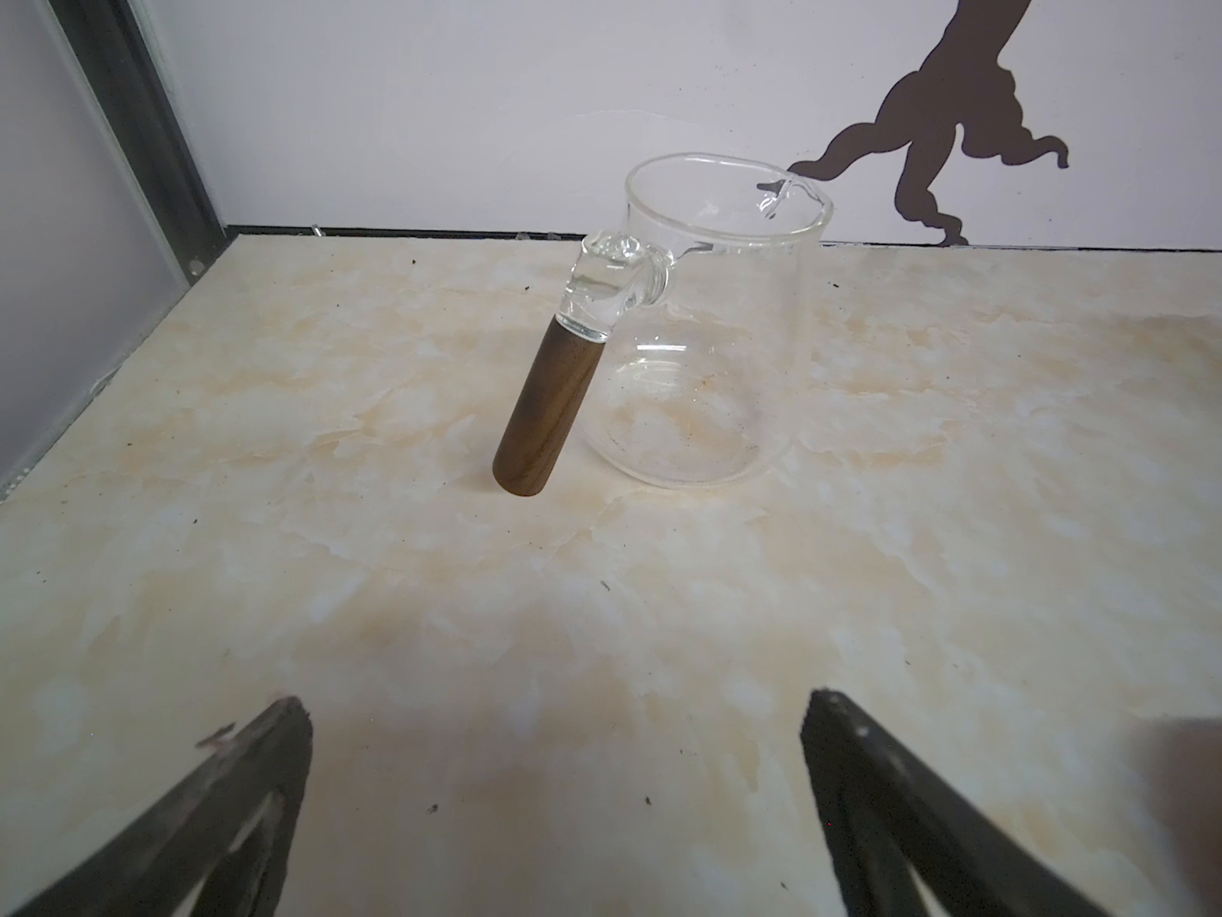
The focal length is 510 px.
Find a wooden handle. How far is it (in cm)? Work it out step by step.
Location: (568, 358)
Opposite edges: (510, 492), (577, 335)
Span in the image = sqrt((577 - 510)^2 + (492 - 335)^2) = 171 px
True span: about 6.0 cm
Depth = focal length * true span / span in the image = 510 * 6.0 / 171 = 17.9 cm
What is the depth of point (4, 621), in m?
0.19
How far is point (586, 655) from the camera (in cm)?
18.3
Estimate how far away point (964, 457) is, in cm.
25.3
